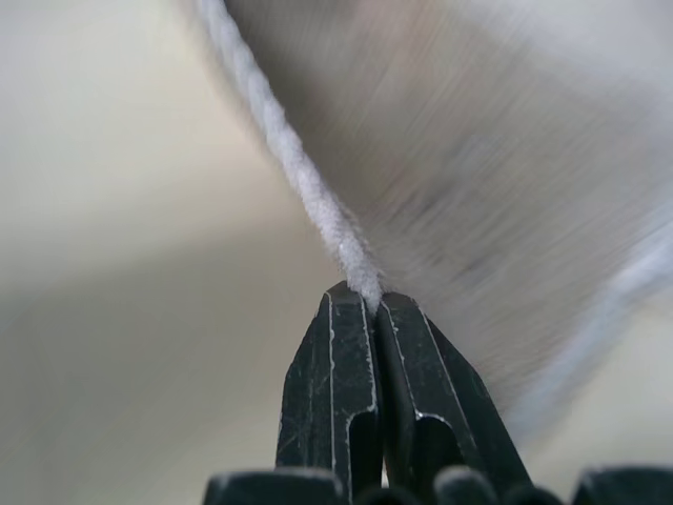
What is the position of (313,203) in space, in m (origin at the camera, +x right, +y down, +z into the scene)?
(-0.004, -0.011, 0.097)

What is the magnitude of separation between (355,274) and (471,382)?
32mm

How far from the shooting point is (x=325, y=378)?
2.45 inches

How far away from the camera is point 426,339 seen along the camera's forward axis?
0.07 meters

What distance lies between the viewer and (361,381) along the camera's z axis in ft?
0.20

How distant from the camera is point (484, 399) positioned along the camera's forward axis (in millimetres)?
62

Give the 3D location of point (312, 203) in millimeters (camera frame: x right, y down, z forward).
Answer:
(-4, -11, 97)

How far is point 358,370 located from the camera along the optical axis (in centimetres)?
6.3

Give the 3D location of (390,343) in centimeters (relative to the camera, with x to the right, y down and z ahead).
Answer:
(1.0, 1.5, 7.0)

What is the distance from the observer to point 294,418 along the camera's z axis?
6.1cm

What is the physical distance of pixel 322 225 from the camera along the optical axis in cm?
9.6

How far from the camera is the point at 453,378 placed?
6.4 cm

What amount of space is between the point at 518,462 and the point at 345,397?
2.5 centimetres

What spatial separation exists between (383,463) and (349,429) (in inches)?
0.60

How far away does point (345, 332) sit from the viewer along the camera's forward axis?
0.07 m
